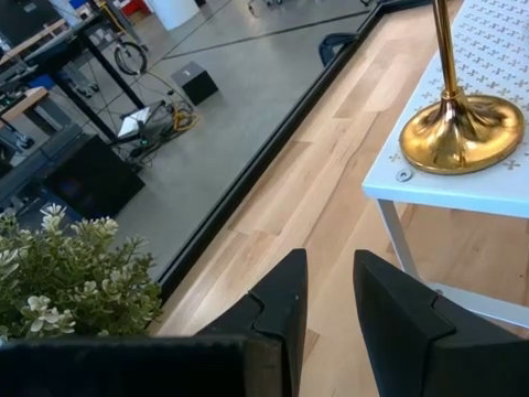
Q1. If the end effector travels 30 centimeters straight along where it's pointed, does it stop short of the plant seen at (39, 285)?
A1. No

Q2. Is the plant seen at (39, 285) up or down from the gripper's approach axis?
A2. Down

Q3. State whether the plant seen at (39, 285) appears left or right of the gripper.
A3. left

